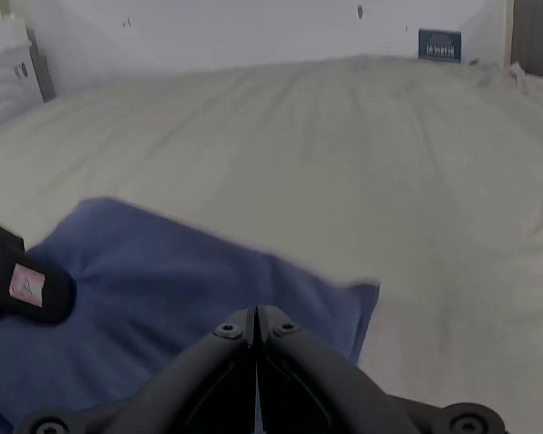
Between point (427, 152) and point (134, 162), the one more in the foreground is point (427, 152).
Point (199, 27) has a depth from the camera of 97.8 centimetres.
Comparing point (495, 159) with point (155, 39), the nearer to the camera is point (495, 159).
The Euclidean distance from point (58, 83) to point (155, 39) measures 72.4 centimetres.
From where the picture was taken, point (58, 83) is about 123.0 centimetres away.
